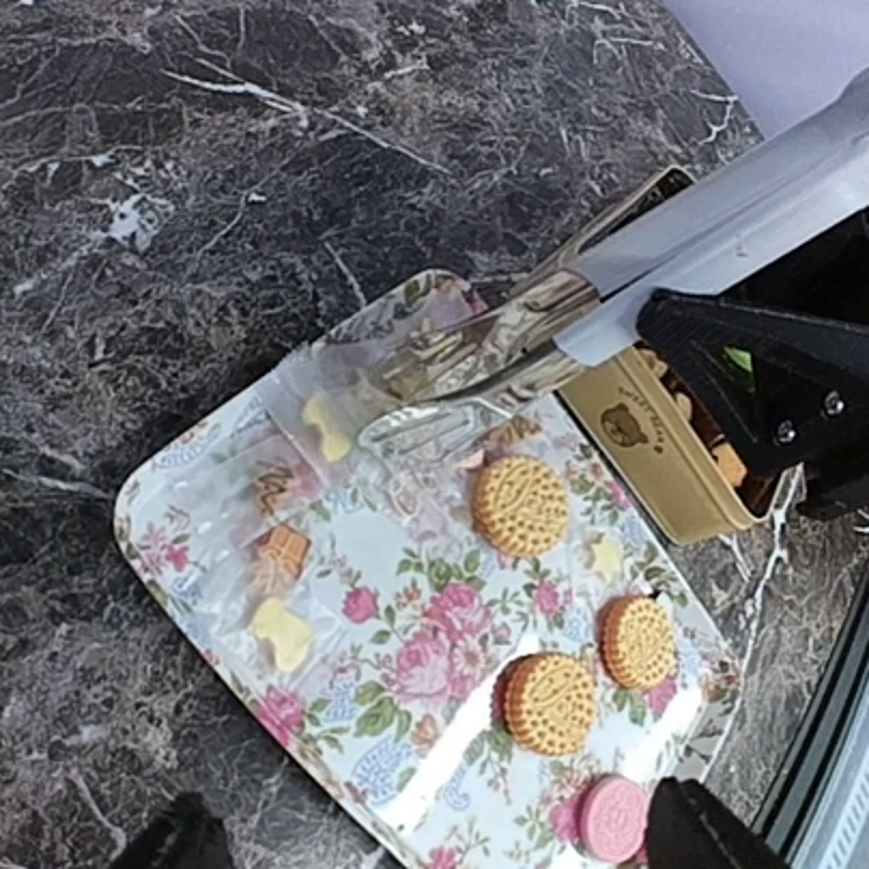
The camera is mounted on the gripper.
The orange-brown cookie at (637, 627) is offset from the flower-patterned tray at (416, 609), in the camera's directions, by 0.111 metres to the right, 0.024 metres down and 0.051 metres forward.
To line the golden cookie at (521, 495) up with the gripper, the robot's other arm would have to move it in this image to the left.
Vertical direction in the photo, the orange-brown cookie at (637, 627) to the golden cookie at (521, 495): up.
